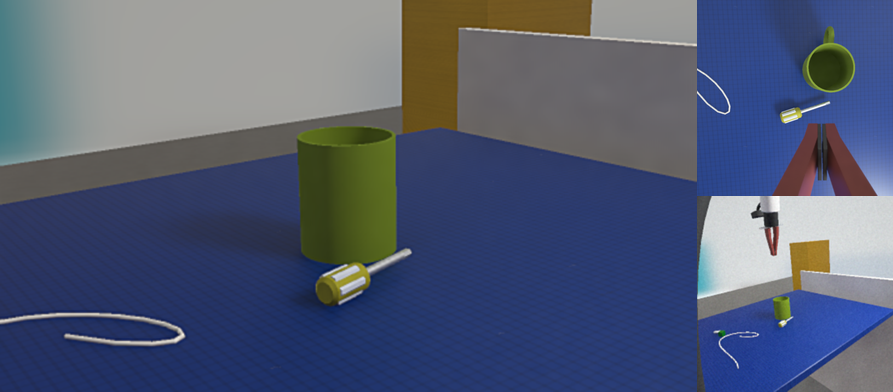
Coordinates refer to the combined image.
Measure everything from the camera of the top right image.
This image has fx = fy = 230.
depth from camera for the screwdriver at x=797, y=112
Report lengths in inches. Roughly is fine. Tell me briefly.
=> From the viewpoint of this photo, the screwdriver at x=797, y=112 is 18 in away.
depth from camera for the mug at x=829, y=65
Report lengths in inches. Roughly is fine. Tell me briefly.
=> From the viewpoint of this photo, the mug at x=829, y=65 is 19 in away.
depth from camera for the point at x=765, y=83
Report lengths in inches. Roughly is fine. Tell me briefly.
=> From the viewpoint of this photo, the point at x=765, y=83 is 19 in away.
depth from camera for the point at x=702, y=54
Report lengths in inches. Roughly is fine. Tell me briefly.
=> From the viewpoint of this photo, the point at x=702, y=54 is 19 in away.
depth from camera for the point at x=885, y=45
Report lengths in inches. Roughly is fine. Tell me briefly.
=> From the viewpoint of this photo, the point at x=885, y=45 is 19 in away.
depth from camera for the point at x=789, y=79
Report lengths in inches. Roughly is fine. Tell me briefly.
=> From the viewpoint of this photo, the point at x=789, y=79 is 19 in away.
